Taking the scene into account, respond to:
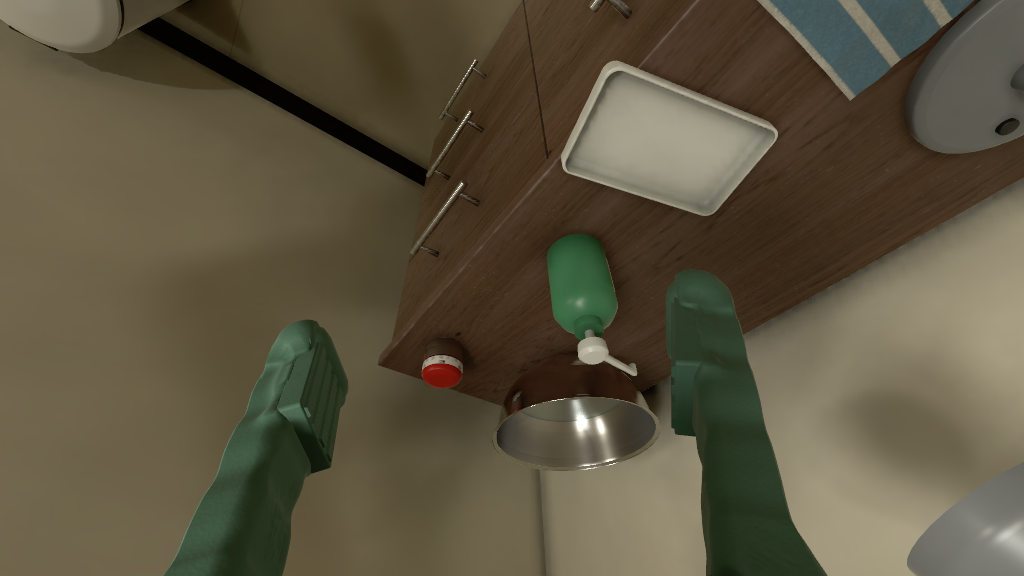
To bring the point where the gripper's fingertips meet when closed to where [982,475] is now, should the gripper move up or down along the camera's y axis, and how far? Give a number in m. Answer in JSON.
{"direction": "down", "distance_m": 0.175}

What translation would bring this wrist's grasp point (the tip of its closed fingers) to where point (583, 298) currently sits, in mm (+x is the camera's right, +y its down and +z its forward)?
(81, -3, 326)

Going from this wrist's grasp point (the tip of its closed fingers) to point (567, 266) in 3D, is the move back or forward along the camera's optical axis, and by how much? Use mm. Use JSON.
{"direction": "forward", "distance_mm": 359}

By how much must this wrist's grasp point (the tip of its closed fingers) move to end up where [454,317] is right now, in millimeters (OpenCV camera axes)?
(-82, 30, 508)

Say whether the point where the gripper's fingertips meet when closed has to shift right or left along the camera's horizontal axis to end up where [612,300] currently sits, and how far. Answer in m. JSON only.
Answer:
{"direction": "right", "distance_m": 0.115}

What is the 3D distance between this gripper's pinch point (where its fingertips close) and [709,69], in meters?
0.38

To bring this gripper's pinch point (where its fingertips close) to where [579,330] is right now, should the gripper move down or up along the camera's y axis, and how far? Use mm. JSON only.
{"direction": "down", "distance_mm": 31}

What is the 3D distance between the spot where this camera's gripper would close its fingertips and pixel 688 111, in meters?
0.38

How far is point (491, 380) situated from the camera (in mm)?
773

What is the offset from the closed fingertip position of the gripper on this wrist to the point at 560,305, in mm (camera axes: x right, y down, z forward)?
(58, 5, 340)

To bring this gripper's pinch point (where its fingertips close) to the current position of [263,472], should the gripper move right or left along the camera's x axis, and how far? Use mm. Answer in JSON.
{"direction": "left", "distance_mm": 46}

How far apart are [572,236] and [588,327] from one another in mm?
123

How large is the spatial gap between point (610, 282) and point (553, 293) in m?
0.07

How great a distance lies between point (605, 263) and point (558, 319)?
0.09 m

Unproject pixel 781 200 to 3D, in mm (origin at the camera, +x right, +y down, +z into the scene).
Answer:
(315, -102, 501)

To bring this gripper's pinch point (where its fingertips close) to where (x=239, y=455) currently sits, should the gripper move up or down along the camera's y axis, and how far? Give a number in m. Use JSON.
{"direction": "down", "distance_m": 0.020}

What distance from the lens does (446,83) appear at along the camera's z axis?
1.22 m

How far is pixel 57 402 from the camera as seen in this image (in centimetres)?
57.2

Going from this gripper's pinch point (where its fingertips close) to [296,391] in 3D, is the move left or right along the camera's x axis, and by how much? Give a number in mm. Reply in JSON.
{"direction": "left", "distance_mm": 48}

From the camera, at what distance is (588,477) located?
2.818ft
